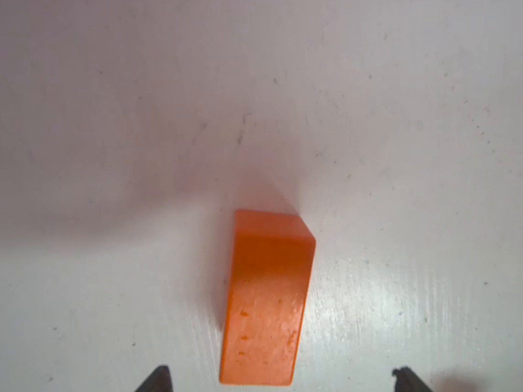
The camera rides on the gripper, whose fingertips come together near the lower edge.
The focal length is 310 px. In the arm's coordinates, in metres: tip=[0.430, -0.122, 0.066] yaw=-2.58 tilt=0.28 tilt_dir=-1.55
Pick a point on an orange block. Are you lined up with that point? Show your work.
Orange block: at (266, 302)
Where the gripper would land: (269, 333)
Gap right in the picture ~ 0.000 m
Gap up in the picture ~ 0.013 m
Picture right, in the arm's axes = (cos(yaw), sin(yaw)) = (cos(-2.58), sin(-2.58)) = (-0.846, -0.533)
Picture up, in the arm's axes = (-sin(yaw), cos(yaw)) = (0.533, -0.846)
Move = gap right * picture right + gap up * picture up = 0.000 * (-0.846, -0.533) + 0.013 * (0.533, -0.846) = (0.007, -0.011) m
Goal = tip + move = (0.430, -0.122) + (0.007, -0.011) = (0.437, -0.133) m
Distance to move = sqrt(0.007**2 + (-0.011)**2) = 0.013 m
Lined up (within 0.02 m)? 0.013 < 0.02, so yes
